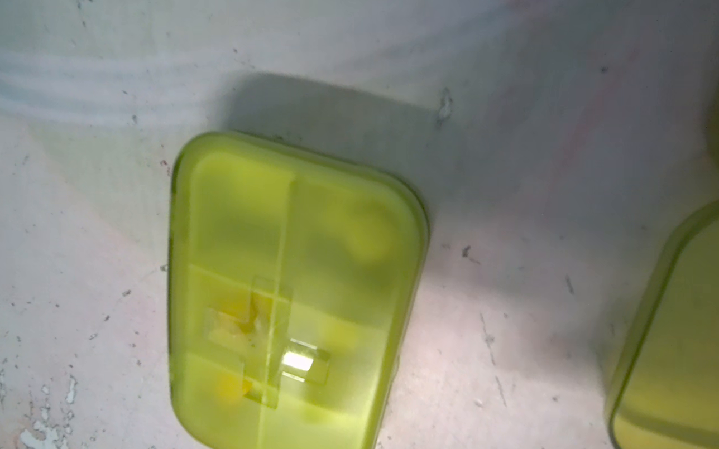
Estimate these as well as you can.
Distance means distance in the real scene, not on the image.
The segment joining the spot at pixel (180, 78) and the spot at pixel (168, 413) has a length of 5 inches.
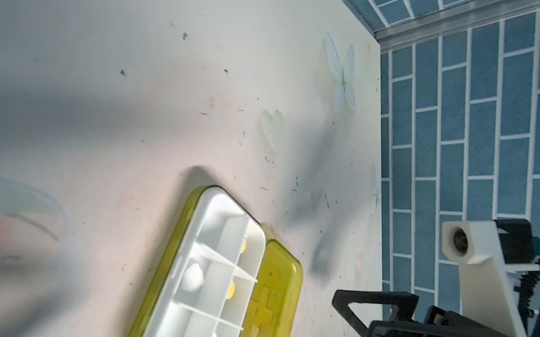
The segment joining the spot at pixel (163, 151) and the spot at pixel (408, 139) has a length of 22 inches.
